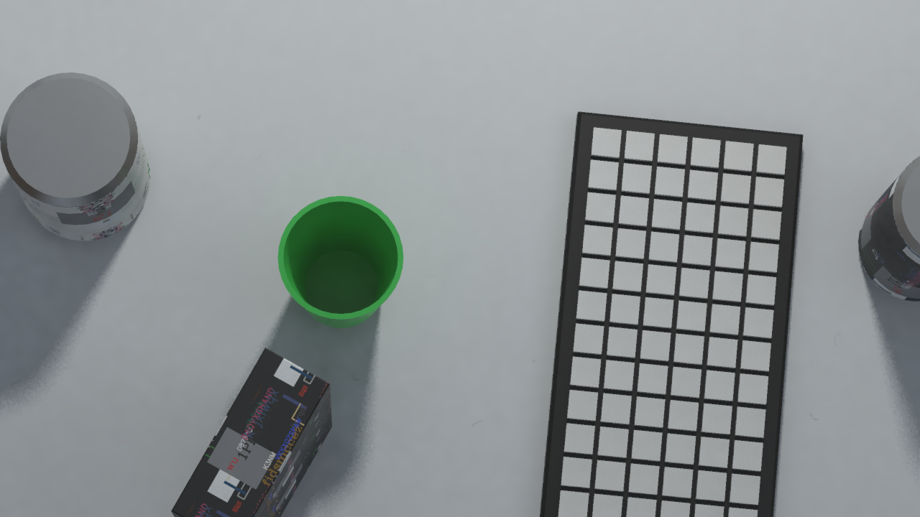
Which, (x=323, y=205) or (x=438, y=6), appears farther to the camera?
(x=438, y=6)

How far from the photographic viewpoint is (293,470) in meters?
1.626

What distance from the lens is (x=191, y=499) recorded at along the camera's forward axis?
1536 mm

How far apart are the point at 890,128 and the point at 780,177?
7.5cm

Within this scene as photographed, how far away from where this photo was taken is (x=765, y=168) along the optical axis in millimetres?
1745

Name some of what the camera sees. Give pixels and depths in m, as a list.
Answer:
- can (75, 156): 1.637 m

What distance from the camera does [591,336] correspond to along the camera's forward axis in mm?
1724

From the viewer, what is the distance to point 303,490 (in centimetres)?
172.0

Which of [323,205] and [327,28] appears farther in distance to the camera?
[327,28]

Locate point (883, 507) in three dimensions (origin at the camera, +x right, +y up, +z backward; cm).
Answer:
(24.0, -14.1, -173.0)

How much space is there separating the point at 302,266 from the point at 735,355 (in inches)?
9.82

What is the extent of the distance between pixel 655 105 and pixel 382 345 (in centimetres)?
21.1

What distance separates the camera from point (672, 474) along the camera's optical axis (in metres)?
1.712

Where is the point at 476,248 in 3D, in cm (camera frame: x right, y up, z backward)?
(1.0, 0.6, -174.8)

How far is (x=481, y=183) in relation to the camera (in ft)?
5.758

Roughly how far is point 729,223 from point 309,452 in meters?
0.276

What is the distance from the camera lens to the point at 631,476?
1711 millimetres
